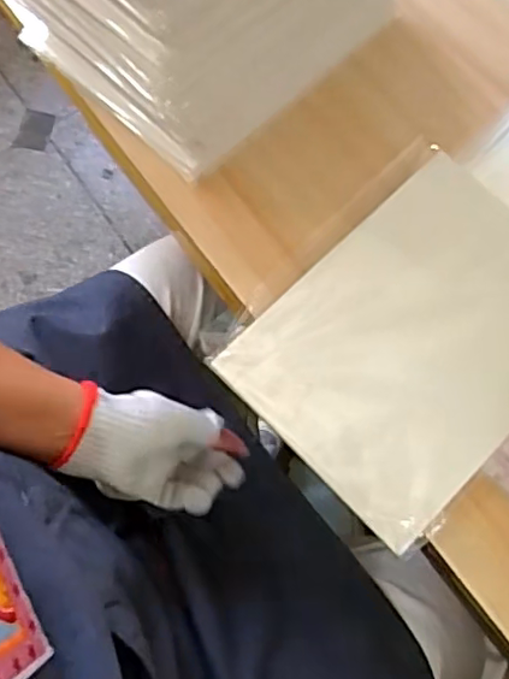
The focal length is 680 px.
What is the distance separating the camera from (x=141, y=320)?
0.619 meters

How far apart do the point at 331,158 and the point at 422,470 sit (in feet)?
0.866

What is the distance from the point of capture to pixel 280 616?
520 millimetres

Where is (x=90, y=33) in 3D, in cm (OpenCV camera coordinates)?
(-11.2, -21.1, 45.7)

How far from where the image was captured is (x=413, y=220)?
21.19 inches

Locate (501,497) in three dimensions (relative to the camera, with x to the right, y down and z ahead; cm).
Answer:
(17.2, 10.8, 47.5)

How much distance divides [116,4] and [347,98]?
0.244 m

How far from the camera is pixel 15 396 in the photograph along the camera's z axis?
1.459ft

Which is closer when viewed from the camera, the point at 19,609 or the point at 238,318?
the point at 19,609

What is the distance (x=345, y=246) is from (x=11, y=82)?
1304 mm

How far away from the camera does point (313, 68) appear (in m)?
0.563

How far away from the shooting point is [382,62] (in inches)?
23.11

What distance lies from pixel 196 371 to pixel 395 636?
0.267 metres

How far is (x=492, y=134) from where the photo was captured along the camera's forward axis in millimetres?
563

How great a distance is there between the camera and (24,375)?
0.449 meters

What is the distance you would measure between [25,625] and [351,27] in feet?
1.637

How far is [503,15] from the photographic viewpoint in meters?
0.603

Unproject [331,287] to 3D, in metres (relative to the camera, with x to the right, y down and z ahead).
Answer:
(0.061, -0.042, 0.525)

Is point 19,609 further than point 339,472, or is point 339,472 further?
point 339,472

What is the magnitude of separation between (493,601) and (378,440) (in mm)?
127
